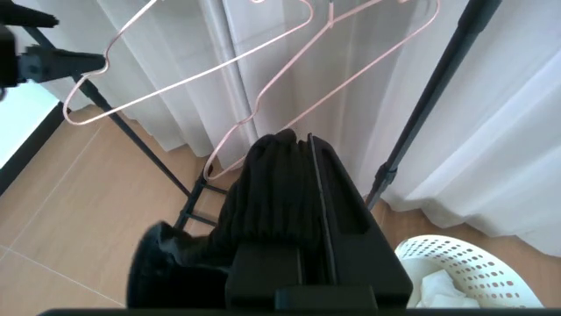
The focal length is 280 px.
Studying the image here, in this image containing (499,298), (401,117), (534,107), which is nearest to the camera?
(534,107)

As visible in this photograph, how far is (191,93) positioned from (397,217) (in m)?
1.03

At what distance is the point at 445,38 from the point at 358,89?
0.24 m

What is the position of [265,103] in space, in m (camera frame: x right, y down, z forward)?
(-0.047, -0.175, 0.906)

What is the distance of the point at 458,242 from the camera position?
95.1 cm

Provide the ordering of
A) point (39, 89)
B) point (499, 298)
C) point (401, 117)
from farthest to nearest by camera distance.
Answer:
1. point (39, 89)
2. point (499, 298)
3. point (401, 117)

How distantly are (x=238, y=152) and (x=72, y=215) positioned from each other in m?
0.93

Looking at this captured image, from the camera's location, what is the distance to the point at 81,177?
1.54m

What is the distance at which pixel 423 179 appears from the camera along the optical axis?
966mm

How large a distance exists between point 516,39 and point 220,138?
983 millimetres

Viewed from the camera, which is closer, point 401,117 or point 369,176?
point 401,117

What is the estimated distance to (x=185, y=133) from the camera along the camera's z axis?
1305mm

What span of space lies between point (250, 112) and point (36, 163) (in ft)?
4.79

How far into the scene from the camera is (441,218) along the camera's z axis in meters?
1.19

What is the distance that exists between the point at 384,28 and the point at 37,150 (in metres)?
1.92

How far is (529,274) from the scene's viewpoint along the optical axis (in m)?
1.16

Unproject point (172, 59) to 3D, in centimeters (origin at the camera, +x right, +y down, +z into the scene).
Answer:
(-33.9, -31.2, 89.4)

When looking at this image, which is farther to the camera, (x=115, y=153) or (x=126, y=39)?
(x=115, y=153)

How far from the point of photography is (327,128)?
3.149 ft

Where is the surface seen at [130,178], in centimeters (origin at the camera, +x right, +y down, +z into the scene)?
(-80.1, 10.7, 152.0)

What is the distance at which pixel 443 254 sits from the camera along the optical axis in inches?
42.01

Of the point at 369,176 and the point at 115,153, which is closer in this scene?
the point at 369,176

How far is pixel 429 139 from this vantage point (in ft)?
2.74
